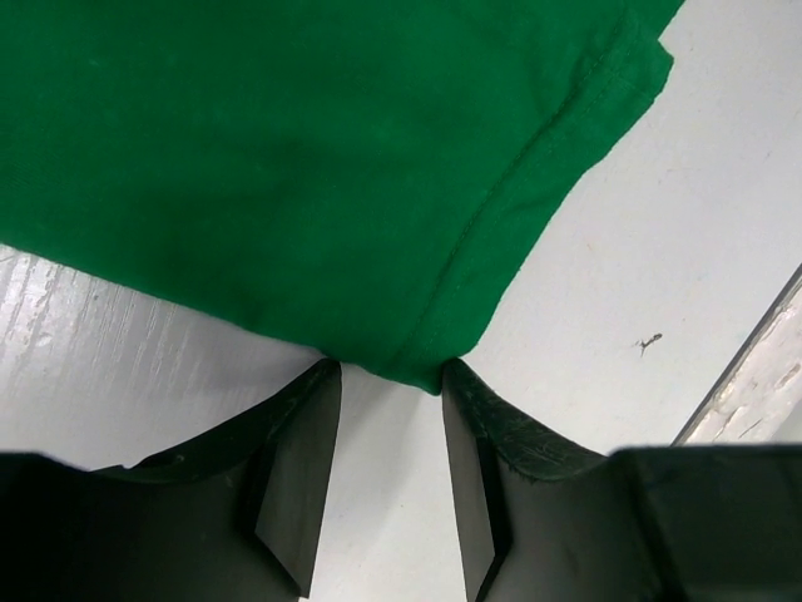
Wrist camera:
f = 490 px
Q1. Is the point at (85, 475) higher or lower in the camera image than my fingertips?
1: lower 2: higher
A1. 1

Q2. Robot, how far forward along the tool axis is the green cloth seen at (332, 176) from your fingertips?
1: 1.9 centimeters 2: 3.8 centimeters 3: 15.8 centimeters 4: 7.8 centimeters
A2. 1

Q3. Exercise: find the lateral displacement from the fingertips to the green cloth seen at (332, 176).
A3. 1.2 centimeters left.

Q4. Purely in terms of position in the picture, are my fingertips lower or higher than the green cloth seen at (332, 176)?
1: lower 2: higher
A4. 1

